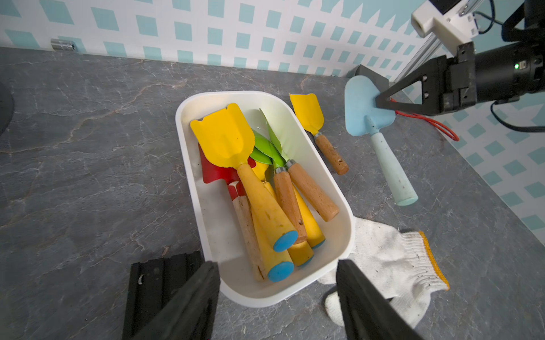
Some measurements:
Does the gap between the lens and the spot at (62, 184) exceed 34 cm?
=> No.
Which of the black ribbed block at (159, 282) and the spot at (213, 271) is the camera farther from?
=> black ribbed block at (159, 282)
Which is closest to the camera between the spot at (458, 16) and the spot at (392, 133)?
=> spot at (458, 16)
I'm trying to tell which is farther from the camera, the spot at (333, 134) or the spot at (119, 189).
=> spot at (333, 134)
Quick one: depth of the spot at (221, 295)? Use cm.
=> 19.7
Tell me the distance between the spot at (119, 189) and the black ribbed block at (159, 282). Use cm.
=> 11.8
